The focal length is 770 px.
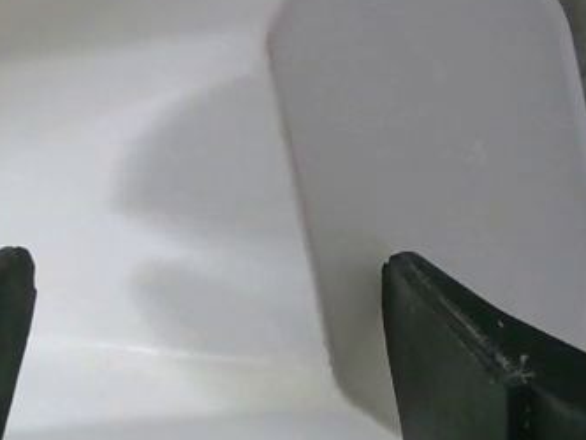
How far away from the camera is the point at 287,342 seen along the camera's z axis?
14.5 centimetres

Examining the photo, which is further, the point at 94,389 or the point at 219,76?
the point at 94,389

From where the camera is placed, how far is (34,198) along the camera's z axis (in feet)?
0.576

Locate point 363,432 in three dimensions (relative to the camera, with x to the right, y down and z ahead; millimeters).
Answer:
(13, 40, 149)

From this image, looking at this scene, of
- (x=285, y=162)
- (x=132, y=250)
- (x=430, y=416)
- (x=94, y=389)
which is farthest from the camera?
(x=94, y=389)

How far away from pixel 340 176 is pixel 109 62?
5.7 cm

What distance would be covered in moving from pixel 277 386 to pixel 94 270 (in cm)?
4.9

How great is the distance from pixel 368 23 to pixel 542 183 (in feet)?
0.206

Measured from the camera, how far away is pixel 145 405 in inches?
6.85

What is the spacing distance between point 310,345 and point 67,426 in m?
0.089

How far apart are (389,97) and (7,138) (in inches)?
3.66

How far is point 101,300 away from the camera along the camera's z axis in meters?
0.168

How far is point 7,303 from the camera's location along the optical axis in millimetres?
130

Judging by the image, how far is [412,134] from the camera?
0.519 ft

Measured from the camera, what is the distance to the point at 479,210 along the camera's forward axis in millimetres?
170

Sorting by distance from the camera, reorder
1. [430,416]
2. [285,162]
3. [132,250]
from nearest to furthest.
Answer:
[430,416] → [285,162] → [132,250]

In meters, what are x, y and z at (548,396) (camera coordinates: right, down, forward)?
(0.025, 0.017, 0.078)

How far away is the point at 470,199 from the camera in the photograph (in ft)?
0.552

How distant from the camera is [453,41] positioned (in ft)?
0.557

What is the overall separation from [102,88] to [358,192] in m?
0.060

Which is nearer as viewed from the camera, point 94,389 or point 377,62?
point 377,62

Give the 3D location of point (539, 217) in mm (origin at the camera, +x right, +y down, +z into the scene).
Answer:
(57, -1, 184)
